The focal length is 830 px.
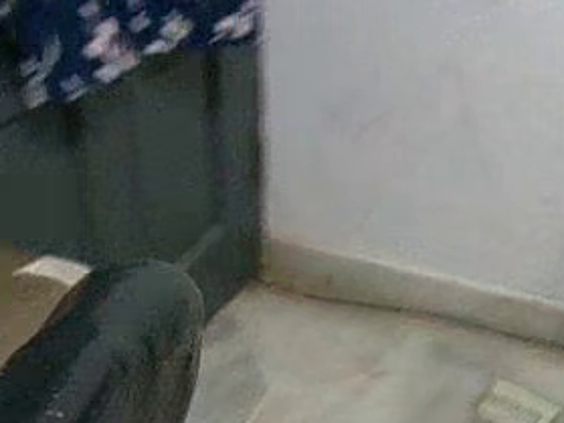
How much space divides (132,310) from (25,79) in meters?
0.81

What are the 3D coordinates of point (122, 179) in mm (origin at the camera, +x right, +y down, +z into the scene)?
(-194, -37, 1058)

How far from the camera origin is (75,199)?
3.246 ft

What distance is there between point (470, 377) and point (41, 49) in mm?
762

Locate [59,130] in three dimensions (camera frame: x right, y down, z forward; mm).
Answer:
(-238, -85, 946)

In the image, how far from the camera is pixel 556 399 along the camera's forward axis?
1181 mm

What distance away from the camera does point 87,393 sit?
71mm

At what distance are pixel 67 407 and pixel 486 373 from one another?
1.23 metres

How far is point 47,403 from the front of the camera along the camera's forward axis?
6.9 cm

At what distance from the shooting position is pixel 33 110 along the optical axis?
90.8cm

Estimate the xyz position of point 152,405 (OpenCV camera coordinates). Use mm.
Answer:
(-13, 20, 85)

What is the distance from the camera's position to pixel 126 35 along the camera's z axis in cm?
92.8

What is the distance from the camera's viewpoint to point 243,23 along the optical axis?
1.05 m

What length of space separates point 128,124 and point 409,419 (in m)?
0.55

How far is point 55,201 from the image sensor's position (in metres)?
0.96

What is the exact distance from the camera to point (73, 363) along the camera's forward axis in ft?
0.24
